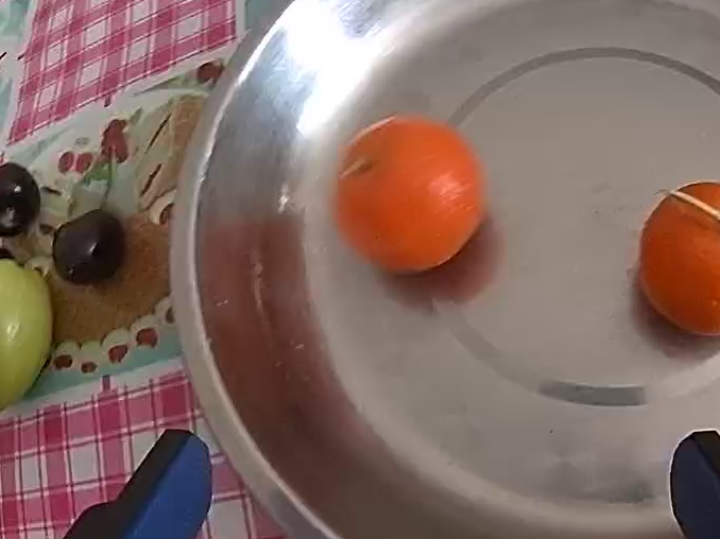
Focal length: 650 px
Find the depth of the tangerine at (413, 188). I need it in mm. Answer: 156 mm
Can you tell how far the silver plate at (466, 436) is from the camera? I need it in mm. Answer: 165 mm
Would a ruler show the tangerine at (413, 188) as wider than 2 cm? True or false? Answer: true
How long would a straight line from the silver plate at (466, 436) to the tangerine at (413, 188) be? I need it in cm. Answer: 6.5 cm
